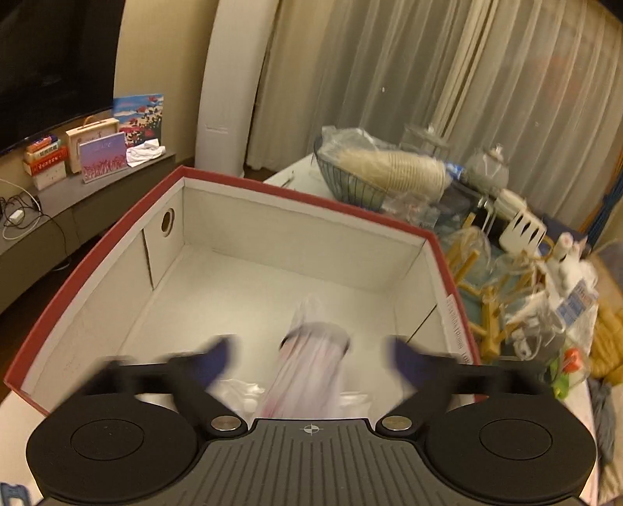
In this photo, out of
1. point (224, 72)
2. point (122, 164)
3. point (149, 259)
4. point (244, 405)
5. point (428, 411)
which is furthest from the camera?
point (224, 72)

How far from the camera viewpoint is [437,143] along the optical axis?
66.1 centimetres

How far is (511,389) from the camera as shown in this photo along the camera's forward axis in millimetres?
73

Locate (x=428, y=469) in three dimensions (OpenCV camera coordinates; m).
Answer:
(0.022, 0.037, 0.042)

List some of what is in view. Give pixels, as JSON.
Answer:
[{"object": "rolled shopping bag", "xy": [311, 373]}]

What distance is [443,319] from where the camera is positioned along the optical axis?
0.206m

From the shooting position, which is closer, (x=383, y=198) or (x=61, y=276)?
(x=383, y=198)

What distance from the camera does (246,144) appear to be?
2.026 m

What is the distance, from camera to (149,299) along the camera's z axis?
0.254 m

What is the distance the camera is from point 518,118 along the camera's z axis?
1292 mm

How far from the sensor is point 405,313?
0.284m

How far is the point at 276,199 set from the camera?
0.269 metres

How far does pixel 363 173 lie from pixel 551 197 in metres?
1.945

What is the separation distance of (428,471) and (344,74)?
6.784 feet

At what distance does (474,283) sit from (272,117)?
1.934m

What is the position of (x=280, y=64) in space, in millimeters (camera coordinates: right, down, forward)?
(-210, -1406, 1620)

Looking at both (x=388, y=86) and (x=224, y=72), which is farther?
(x=388, y=86)

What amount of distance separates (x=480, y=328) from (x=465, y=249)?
4.68 inches
